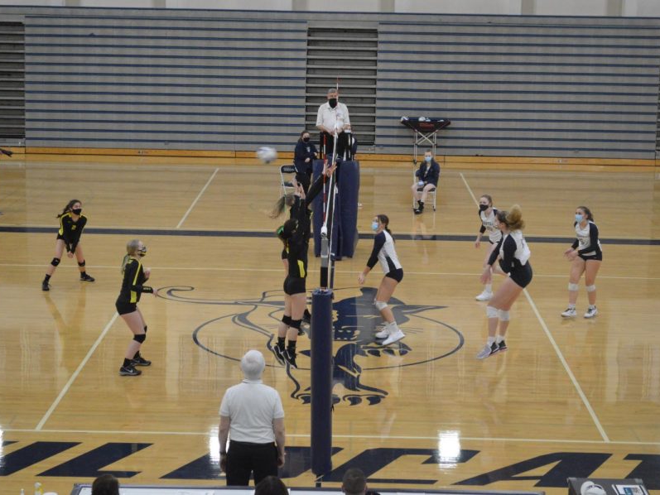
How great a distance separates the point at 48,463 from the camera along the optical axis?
8.48 meters

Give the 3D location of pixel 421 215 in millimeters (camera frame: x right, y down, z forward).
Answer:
(2039, -713, 20482)

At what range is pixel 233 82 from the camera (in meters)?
28.7

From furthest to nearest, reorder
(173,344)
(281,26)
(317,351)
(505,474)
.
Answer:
1. (281,26)
2. (173,344)
3. (505,474)
4. (317,351)

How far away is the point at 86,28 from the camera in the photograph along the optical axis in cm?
2823

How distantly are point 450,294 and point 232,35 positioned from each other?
16539 mm

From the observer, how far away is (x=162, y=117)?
28.7 meters

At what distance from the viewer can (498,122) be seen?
28638 mm

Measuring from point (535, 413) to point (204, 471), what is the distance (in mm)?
3668

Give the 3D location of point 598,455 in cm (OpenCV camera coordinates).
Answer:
(260, 202, 884)

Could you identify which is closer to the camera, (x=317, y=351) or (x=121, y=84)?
(x=317, y=351)

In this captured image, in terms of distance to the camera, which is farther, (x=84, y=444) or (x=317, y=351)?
(x=84, y=444)

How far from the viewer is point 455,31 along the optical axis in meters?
28.3

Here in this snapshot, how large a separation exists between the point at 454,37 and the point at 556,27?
3.14 m

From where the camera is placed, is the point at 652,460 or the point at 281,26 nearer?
the point at 652,460

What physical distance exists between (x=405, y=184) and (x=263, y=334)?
12.9 metres

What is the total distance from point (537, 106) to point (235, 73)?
9.47 metres

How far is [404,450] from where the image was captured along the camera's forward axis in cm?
891

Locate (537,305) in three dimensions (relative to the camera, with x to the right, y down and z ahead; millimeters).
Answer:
(3168, 890, 13931)

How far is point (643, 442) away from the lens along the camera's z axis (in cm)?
921

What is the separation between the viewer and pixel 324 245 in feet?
21.0

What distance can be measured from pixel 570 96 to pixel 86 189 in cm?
1509

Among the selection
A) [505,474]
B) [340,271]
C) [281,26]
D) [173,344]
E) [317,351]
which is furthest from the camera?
[281,26]
